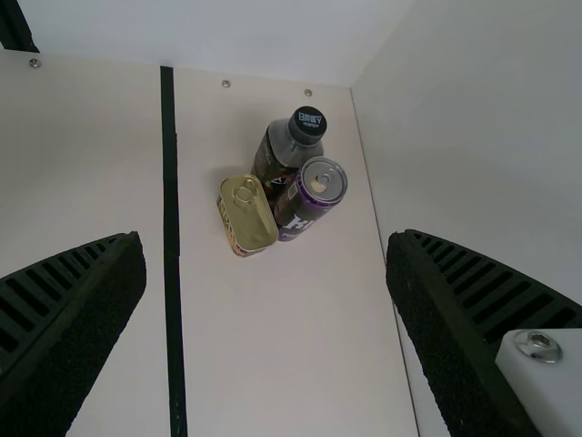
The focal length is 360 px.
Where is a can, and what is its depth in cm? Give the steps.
Position in the image: (318, 187)
Edge pixels: (290, 183), (322, 215)
Span in the image = sqrt((322 - 290)^2 + (215 - 183)^2) = 45 px
Physical span ≈ 4.9 cm
Depth = focal length * physical span / span in the image = 360 * 4.9 / 45 = 39.2 cm
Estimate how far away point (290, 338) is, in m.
0.47
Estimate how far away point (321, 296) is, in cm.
50.1
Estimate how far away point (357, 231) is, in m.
0.56
